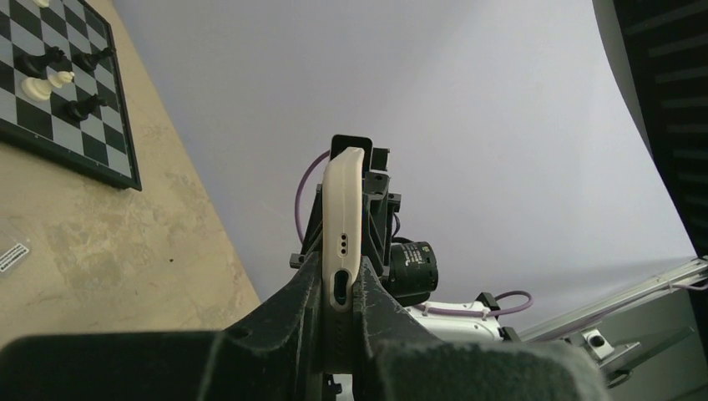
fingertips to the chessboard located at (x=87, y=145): 42 cm.
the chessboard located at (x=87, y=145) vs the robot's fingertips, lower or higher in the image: Higher.
